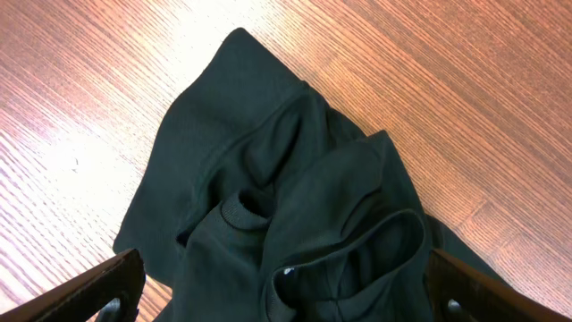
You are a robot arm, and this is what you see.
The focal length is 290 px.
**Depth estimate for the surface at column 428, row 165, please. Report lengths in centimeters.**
22.4 cm

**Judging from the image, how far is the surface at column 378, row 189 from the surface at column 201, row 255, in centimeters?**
13.1 cm

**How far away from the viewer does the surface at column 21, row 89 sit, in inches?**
8.9 in

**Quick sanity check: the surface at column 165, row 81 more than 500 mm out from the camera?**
nope

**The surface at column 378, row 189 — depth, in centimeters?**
20.9 cm

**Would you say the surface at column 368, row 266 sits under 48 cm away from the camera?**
yep

